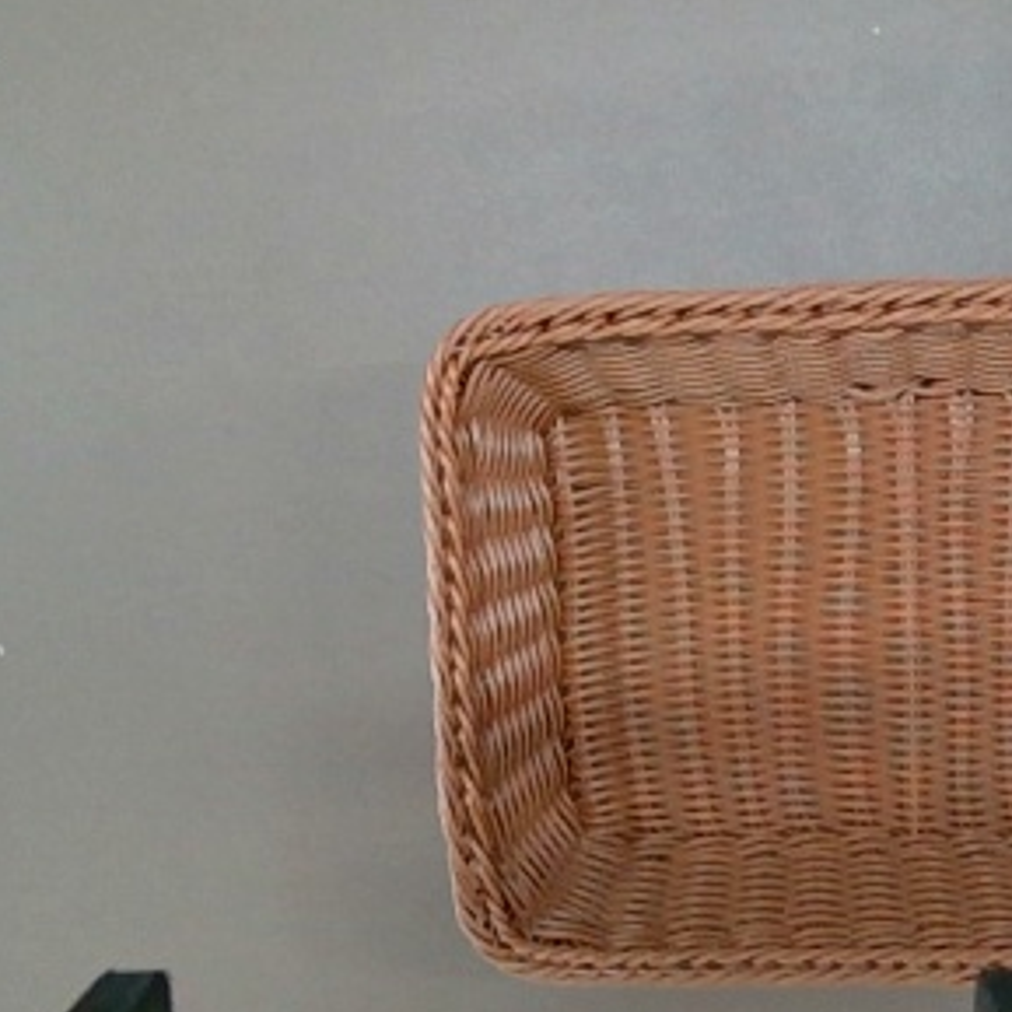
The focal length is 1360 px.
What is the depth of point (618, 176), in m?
0.523
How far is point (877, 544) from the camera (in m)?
0.517
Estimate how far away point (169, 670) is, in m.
0.555
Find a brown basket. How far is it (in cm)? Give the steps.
Position in the image: (905, 632)
Edge pixels: (933, 285), (933, 978)
Size in the image = 978 - 285 = 693 px
Real size ≈ 23.8 cm
Depth = focal length * real size / size in the image = 1360 * 23.8 / 693 = 46.7 cm
